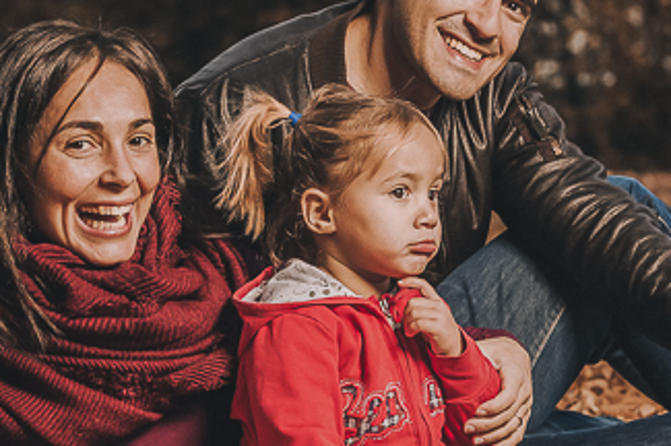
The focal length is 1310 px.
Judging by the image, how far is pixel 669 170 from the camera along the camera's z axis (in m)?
11.7

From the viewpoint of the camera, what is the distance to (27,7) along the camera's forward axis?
13.8 meters

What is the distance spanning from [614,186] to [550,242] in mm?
203

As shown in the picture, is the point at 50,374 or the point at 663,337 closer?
the point at 50,374

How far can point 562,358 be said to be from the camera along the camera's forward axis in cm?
298

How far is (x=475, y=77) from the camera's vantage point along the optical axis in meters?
3.03

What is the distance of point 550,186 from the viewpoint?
10.0ft

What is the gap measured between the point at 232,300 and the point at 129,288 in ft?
0.70

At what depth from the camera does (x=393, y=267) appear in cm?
253

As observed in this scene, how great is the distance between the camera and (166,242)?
100 inches

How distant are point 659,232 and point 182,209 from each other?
1075 millimetres

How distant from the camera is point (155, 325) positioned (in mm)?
2426

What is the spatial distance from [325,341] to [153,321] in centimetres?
32

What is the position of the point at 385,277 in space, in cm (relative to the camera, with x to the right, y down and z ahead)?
(10, 11, 265)

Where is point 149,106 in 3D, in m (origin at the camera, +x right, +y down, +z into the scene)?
(-0.36, -0.23, 2.54)

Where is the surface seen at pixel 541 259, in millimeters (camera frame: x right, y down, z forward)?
(485, 85, 3053)

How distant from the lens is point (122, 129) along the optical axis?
96.7 inches

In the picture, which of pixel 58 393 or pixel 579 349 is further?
pixel 579 349

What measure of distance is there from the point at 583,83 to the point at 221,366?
9.78m

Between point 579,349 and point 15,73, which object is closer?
point 15,73

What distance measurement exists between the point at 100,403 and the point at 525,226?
3.84 ft
